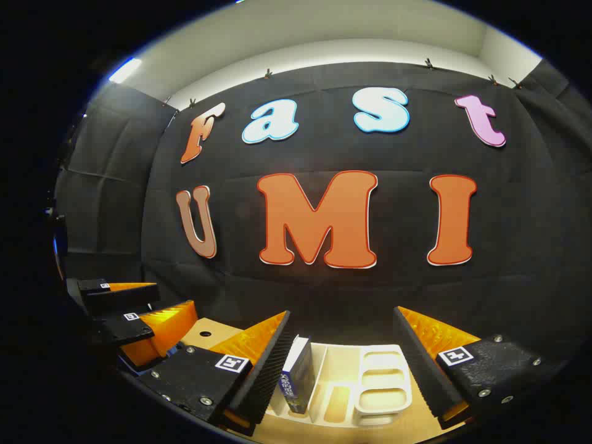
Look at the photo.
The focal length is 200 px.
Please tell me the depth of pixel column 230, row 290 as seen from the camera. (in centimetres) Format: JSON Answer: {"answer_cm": 72.6}
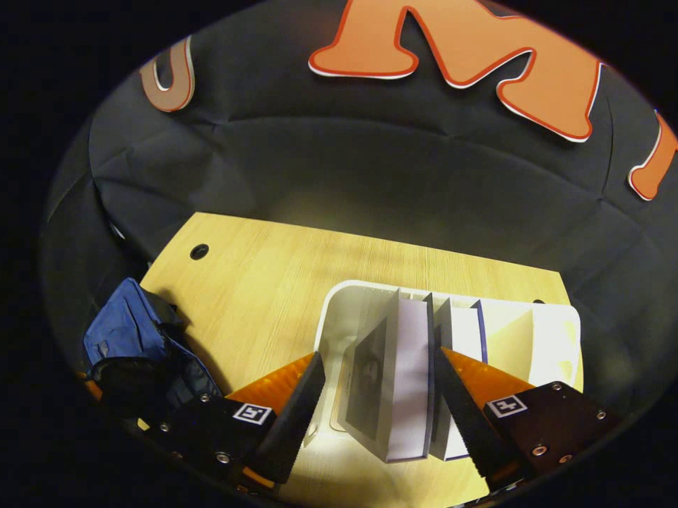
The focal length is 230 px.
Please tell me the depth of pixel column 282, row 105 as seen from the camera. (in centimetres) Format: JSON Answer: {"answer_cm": 24.8}
